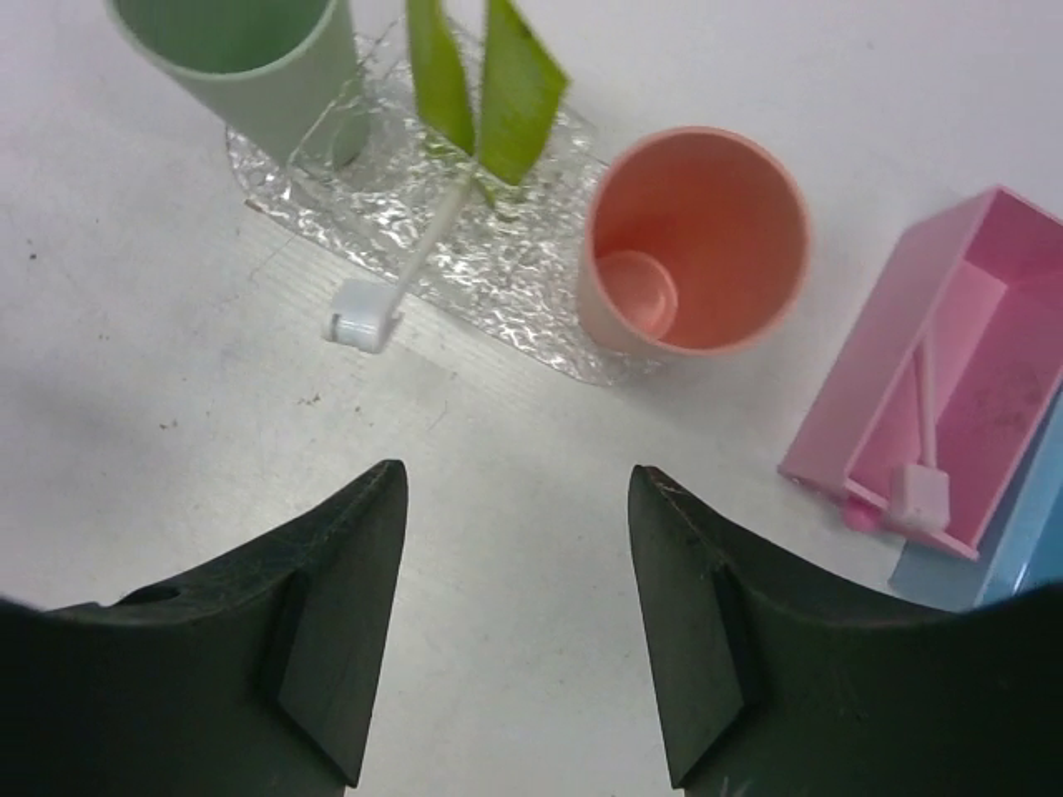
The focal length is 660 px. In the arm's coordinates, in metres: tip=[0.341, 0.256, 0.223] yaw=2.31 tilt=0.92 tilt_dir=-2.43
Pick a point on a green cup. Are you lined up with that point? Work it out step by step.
Green cup: pixel (308, 73)
Going straight down, the gripper lands at: (505, 449)
Error right in the image ≈ -0.079 m
Error up in the image ≈ 0.149 m
Image right, in the arm's axes = (cos(yaw), sin(yaw)) = (cos(2.31), sin(2.31)) = (-0.674, 0.739)
Image up, in the arm's axes = (-sin(yaw), cos(yaw)) = (-0.739, -0.674)
Move = error right × image right + error up × image up = -0.079 × (-0.674, 0.739) + 0.149 × (-0.739, -0.674) = (-0.057, -0.159) m
Target = tip + move = (0.341, 0.256) + (-0.057, -0.159) = (0.284, 0.097) m
Distance to move = √((-0.057)² + (-0.159)²) = 0.169 m
Lined up (within 0.02 m)? 0.169 ≥ 0.02, so no
